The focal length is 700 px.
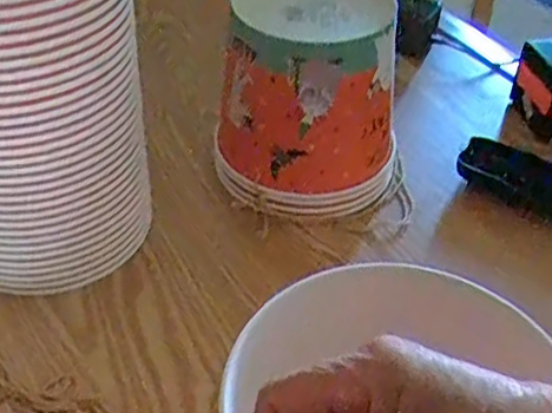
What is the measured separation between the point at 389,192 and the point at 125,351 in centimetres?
26.4

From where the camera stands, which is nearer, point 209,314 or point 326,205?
point 209,314

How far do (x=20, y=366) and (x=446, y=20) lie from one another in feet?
2.218

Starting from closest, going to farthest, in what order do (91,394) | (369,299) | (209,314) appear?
(369,299)
(91,394)
(209,314)

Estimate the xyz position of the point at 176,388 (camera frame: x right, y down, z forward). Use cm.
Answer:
(-6.6, 12.1, 46.7)

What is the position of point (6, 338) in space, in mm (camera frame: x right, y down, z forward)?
(-188, 92, 492)

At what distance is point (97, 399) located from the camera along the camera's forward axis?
17.83 inches

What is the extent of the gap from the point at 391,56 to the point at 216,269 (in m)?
0.221

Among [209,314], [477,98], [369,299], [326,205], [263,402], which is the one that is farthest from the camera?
[477,98]

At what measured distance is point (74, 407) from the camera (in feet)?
1.463

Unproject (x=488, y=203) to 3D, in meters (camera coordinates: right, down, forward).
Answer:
(0.181, -0.003, 0.598)

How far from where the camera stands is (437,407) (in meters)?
0.246

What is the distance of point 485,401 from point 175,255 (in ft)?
1.155

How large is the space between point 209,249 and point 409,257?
163 mm

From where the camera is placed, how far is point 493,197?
602mm

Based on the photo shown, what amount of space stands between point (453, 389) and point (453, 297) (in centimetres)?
12.1

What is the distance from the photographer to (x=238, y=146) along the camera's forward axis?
580 mm

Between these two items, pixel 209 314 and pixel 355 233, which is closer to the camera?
pixel 209 314

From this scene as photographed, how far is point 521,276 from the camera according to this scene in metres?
0.548

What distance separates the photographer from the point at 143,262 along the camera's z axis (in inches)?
21.66

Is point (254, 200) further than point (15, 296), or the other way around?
point (254, 200)

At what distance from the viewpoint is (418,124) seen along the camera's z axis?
697mm

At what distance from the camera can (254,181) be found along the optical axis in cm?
58.0
